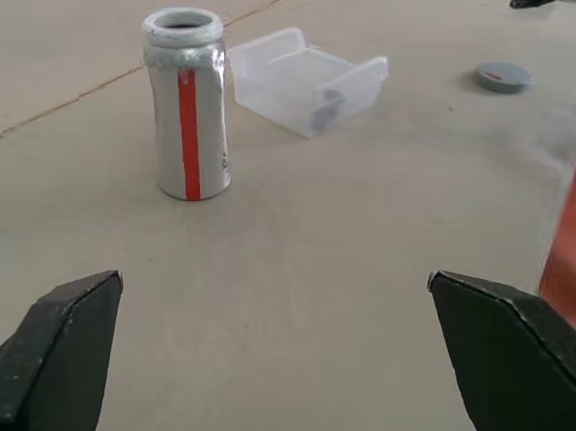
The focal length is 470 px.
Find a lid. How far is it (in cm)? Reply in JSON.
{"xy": [502, 77], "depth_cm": 44.0}
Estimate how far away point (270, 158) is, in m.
0.34
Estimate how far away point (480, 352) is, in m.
0.09
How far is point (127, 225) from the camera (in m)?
0.28
